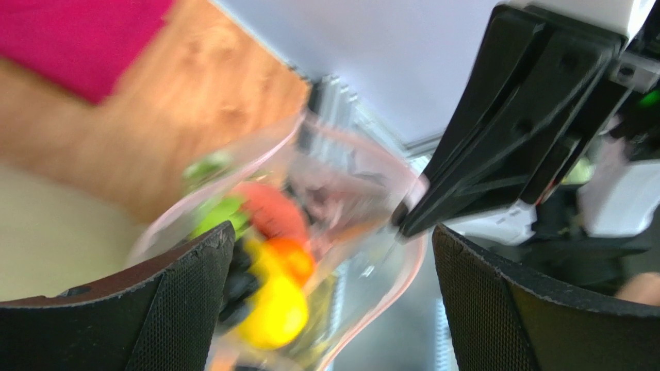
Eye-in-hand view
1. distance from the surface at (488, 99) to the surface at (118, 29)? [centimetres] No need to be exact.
My estimate is 40 centimetres.
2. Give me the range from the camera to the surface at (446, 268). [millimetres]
The depth is 127 millimetres.
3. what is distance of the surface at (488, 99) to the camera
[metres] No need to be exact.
Estimated at 0.17 metres.
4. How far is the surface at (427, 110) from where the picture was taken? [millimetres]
743 millimetres or so.
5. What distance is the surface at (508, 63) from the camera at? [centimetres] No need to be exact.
The camera is 16 centimetres from the surface at (508, 63).
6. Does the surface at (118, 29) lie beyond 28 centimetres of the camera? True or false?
true
